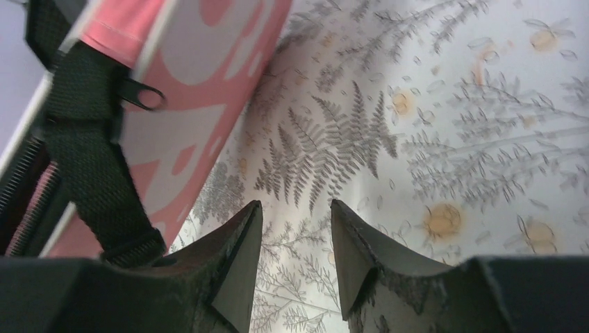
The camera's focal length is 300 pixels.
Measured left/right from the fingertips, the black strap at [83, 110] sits 7 cm left.
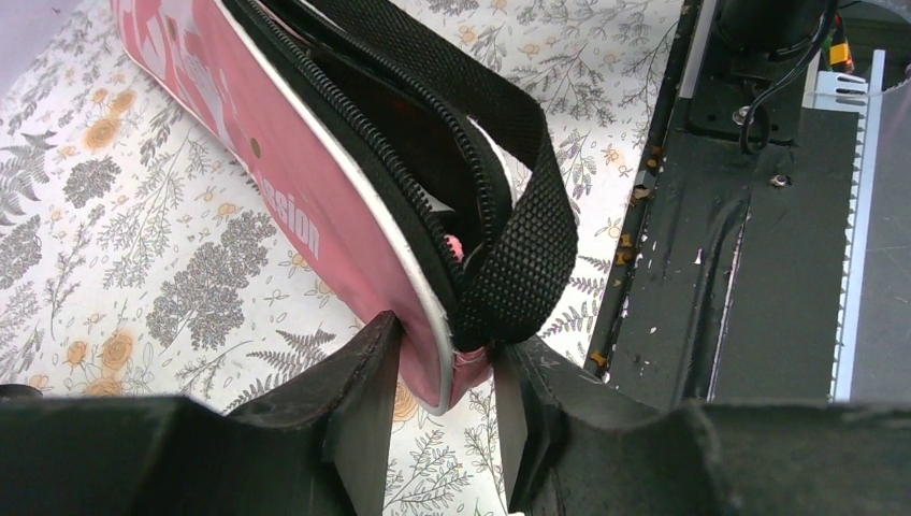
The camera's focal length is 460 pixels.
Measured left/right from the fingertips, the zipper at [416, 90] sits 1 cm left.
